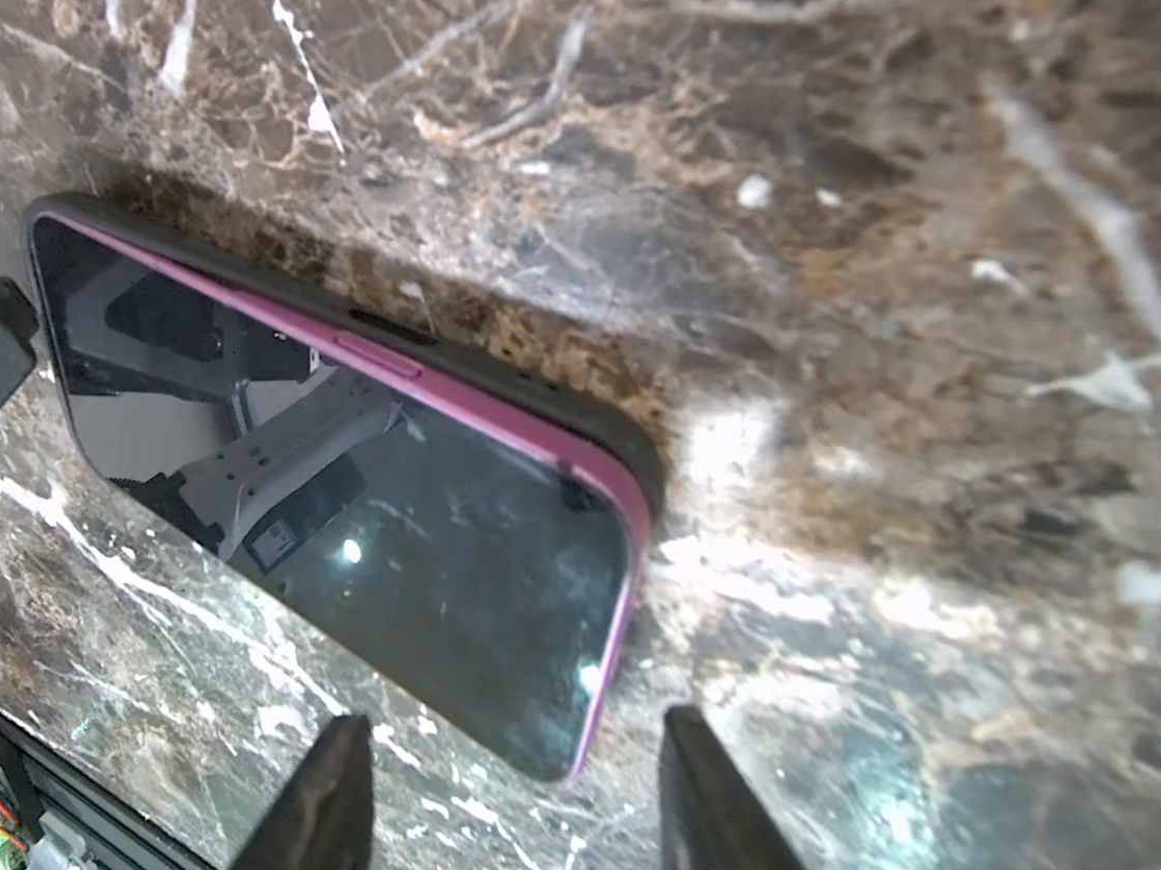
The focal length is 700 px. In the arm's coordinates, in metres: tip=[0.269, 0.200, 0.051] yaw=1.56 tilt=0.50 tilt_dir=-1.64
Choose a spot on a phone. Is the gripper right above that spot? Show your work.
Phone: pixel (428, 496)
Where the gripper would land: (589, 603)
Error right in the picture ~ -0.031 m
Error up in the picture ~ 0.011 m
Picture right, in the arm's axes = (cos(yaw), sin(yaw)) = (cos(1.56), sin(1.56)) = (0.011, 1.000)
Picture up, in the arm's axes = (-sin(yaw), cos(yaw)) = (-1.000, 0.011)
Move = error right * picture right + error up * picture up = -0.031 * (0.011, 1.000) + 0.011 * (-1.000, 0.011) = (-0.011, -0.031) m
New position = tip + move = (0.269, 0.200) + (-0.011, -0.031) = (0.258, 0.169) m
Distance to move = sqrt((-0.011)**2 + (-0.031)**2) = 0.033 m
Lined up (within 0.02 m)? 0.033 >= 0.02, so no
